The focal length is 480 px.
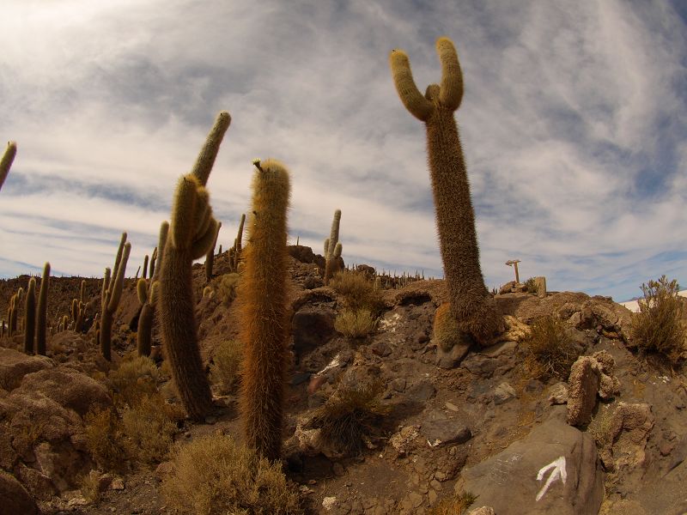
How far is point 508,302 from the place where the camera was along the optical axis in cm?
1021

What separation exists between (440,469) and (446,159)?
5.47 m

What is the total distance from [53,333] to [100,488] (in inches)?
735

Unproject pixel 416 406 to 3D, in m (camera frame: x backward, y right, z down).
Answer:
(-8.29, 1.26, 2.56)

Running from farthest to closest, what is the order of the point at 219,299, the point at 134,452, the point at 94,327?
the point at 94,327 → the point at 219,299 → the point at 134,452

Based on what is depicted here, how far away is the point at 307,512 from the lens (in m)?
6.49

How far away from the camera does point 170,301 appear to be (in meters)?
9.72

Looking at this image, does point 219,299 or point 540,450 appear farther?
point 219,299

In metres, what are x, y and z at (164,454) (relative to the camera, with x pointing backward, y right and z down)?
(-8.55, -3.17, 3.49)

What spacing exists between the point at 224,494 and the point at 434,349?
503cm

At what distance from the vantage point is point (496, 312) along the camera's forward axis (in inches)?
351

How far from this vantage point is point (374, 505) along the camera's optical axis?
21.2 feet

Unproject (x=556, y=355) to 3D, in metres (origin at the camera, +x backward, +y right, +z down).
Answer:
(-7.82, 3.44, 1.59)

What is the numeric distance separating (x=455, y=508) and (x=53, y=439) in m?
6.82

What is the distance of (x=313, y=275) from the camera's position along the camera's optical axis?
19.0m

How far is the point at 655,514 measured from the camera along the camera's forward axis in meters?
5.05

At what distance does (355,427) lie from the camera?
7.78 metres

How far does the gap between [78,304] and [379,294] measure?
1848 cm

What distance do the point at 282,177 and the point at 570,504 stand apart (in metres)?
5.79

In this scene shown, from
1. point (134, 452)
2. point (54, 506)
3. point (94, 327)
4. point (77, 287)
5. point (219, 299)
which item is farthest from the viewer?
point (77, 287)

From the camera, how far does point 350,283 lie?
12.2m

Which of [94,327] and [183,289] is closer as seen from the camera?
[183,289]

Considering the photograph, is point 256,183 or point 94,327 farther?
point 94,327
